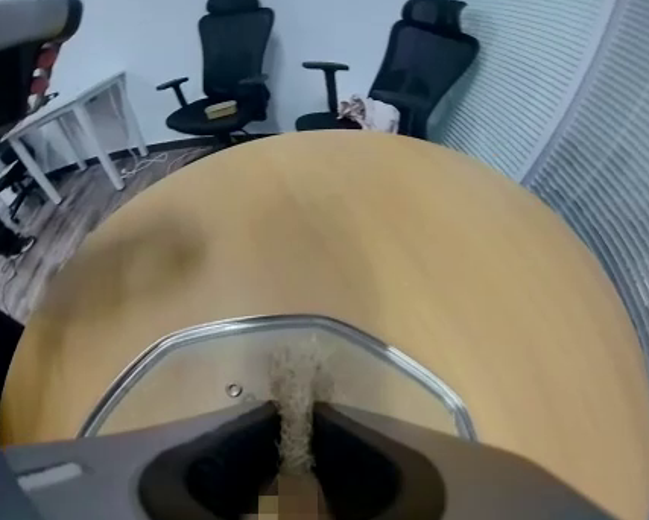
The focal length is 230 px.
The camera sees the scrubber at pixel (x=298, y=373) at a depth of 0.103 m.
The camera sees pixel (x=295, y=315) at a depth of 0.168 m.
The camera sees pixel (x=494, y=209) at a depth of 0.332 m.
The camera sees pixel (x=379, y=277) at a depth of 0.211 m.
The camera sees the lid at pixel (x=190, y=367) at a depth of 0.135 m.
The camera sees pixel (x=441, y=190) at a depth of 0.327 m.
